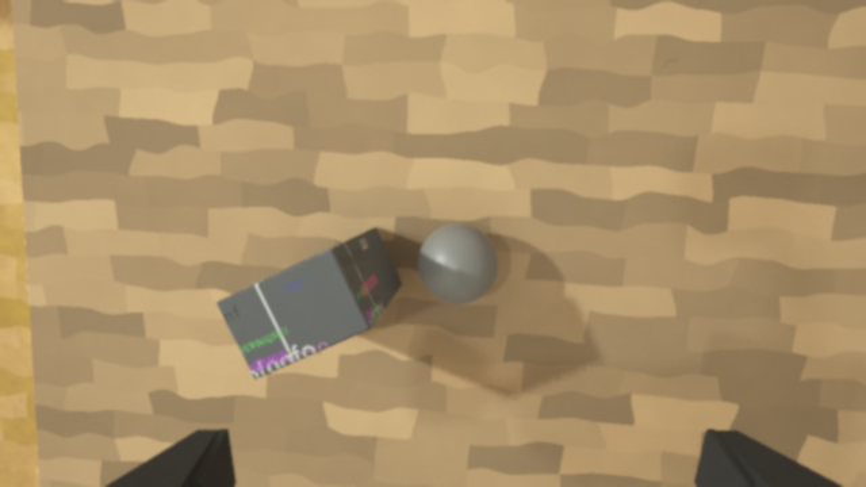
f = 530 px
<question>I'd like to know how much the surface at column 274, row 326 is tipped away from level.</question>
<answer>0 degrees</answer>
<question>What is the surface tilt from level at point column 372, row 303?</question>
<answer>90 degrees</answer>
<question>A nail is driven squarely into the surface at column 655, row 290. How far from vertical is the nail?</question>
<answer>0 degrees</answer>
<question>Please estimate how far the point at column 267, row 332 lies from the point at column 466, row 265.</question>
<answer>8cm</answer>
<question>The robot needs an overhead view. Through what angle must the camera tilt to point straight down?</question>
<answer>8 degrees</answer>
